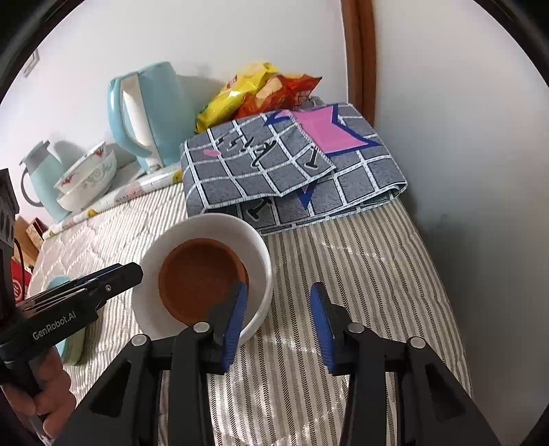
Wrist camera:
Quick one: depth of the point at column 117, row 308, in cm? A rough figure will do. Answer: The point at column 117, row 308 sits about 20 centimeters away.
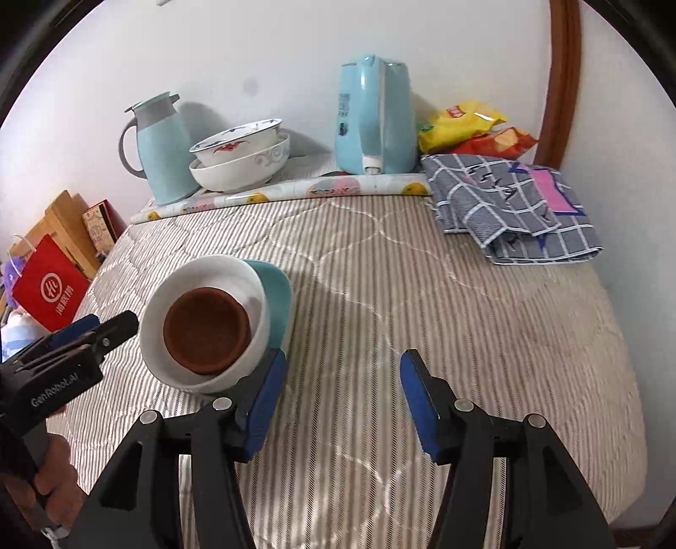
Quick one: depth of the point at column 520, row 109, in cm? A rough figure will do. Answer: The point at column 520, row 109 sits about 38 centimeters away.
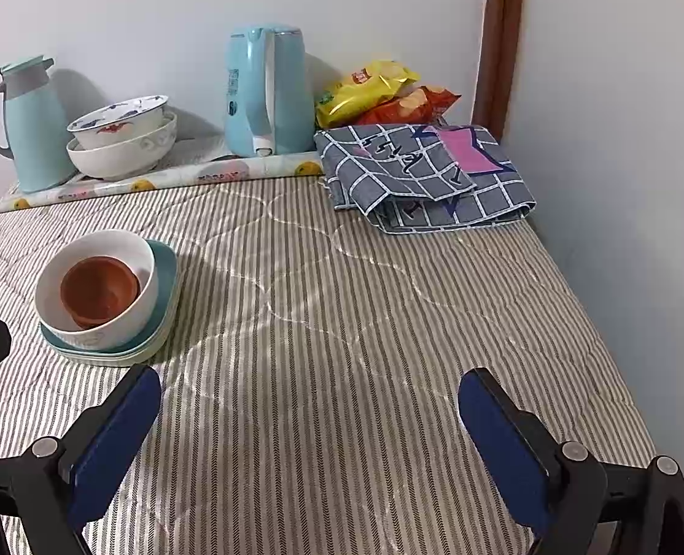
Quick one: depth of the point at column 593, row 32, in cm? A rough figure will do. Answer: The point at column 593, row 32 sits about 36 centimeters away.
